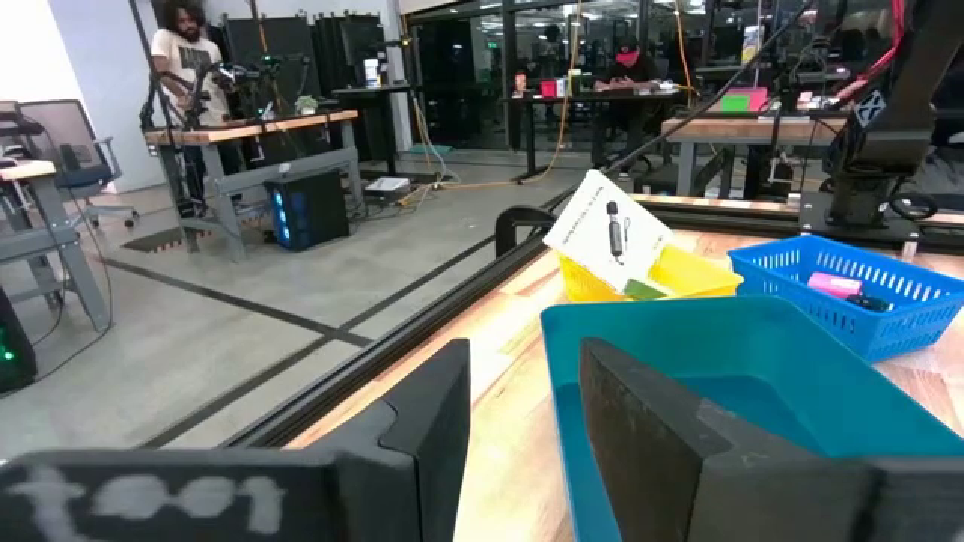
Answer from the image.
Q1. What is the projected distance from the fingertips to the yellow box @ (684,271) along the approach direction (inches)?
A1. 14.5 inches

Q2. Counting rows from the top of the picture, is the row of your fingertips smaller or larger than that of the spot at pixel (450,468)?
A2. smaller

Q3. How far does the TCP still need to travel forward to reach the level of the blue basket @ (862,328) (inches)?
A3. 9.5 inches

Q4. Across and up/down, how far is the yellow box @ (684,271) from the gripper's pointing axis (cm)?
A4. 18.9 centimetres to the right / 10.9 centimetres down

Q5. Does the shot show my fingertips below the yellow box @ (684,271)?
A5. yes

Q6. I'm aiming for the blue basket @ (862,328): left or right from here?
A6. right

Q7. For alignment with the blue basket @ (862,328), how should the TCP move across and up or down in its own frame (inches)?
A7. 11.1 inches to the right / 4.4 inches down

